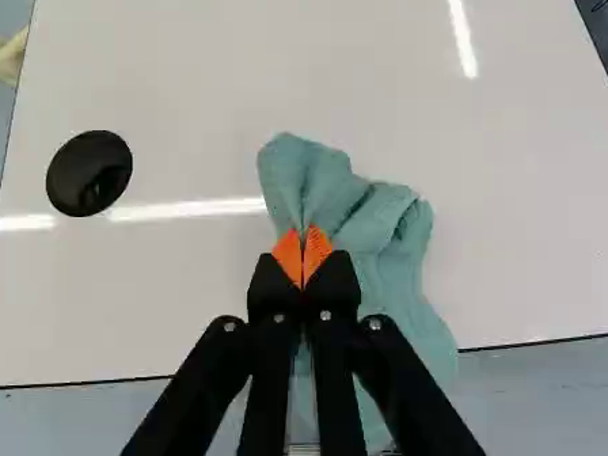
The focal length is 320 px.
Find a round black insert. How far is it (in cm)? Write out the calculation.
Pixel: (90, 174)
Opposite edges: (54, 207), (122, 139)
Apparent size = √((122 − 54)² + (207 − 139)²) = 96 px
Actual size ≈ 8.3 cm
Distance = focal length × actual size / apparent size = 320 × 8.3 / 96 = 27.7 cm
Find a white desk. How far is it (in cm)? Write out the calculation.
Pixel: (206, 25)
Opposite edges: (12, 120), (606, 73)
Apparent size = √((606 − 12)² + (120 − 73)²) = 596 px
Actual size ≈ 57.8 cm
Distance = focal length × actual size / apparent size = 320 × 57.8 / 596 = 31.0 cm
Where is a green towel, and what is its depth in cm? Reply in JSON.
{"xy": [390, 242], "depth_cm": 23.3}
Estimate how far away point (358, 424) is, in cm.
9.1
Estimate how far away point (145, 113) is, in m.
0.313
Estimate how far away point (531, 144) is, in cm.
27.8
